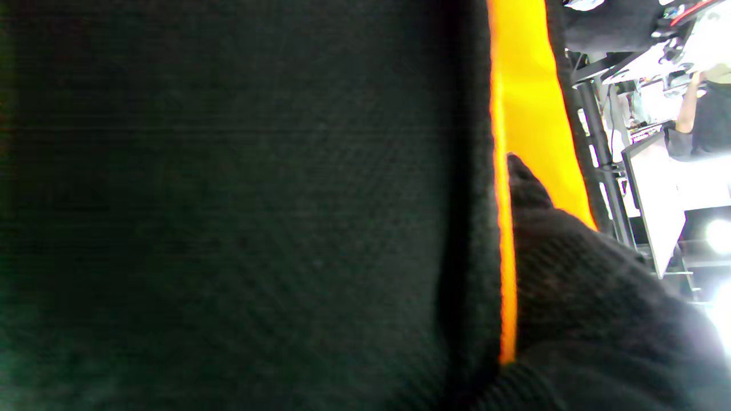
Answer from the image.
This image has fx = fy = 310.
**Question:** In this image, is the surface at (703, 56) over 0.77 m away from the camera? Reply YES or NO.
**Answer:** NO

**Question:** Depth reading at the surface at (689, 38) in meters? Answer in a sentence.
**Answer:** From the viewpoint of this photo, the surface at (689, 38) is 0.337 m away.

**Question:** What's the range from the camera to the surface at (650, 18) in meters? Answer in a sentence.
**Answer:** The estimated depth of the surface at (650, 18) from the camera is 0.356 m.

**Question:** what is distance of the surface at (623, 25) to the camera
[meters] Answer in a sentence.
**Answer:** The surface at (623, 25) sits 0.363 m from the camera.

**Question:** Straight-line distance, the surface at (689, 38) to the surface at (703, 56) in meters? Answer in a sentence.
**Answer:** Measured in 3D, the distance from the surface at (689, 38) to the surface at (703, 56) is 0.027 m.

